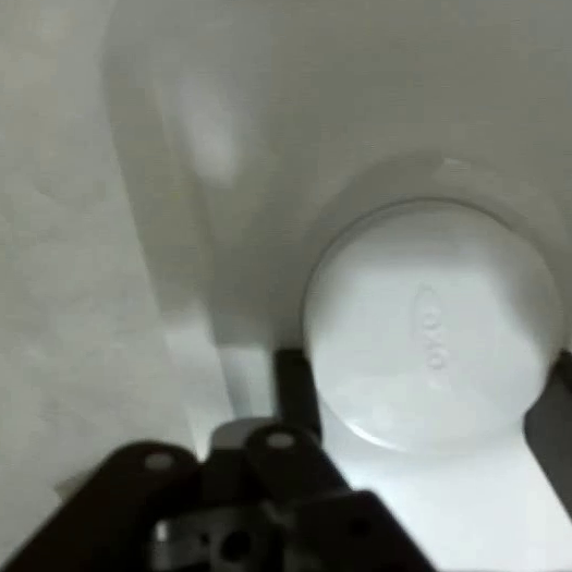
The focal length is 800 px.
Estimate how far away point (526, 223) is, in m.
0.165
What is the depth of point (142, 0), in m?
0.165
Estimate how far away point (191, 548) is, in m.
0.115
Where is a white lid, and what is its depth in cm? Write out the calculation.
Location: (431, 302)
Edge pixels: (308, 352), (559, 302)
Apparent span = sqrt((559 - 308)^2 + (352 - 302)^2) = 256 px
Real span: about 5.1 cm
Distance from the camera = focal length * real span / apparent span = 800 * 5.1 / 256 = 15.9 cm
